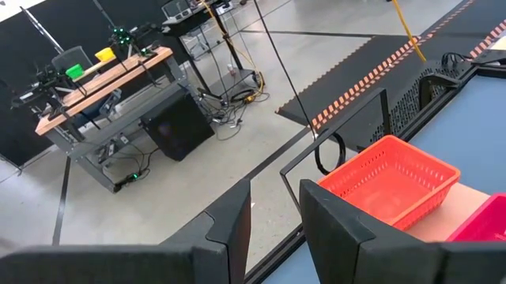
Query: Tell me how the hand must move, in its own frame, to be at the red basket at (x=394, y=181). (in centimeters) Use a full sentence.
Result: In the end effector's own frame, reaching the red basket at (x=394, y=181) takes a move of 19.9 cm to the right, 12.8 cm down and 24.6 cm forward.
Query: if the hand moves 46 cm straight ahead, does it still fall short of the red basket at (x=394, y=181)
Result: No
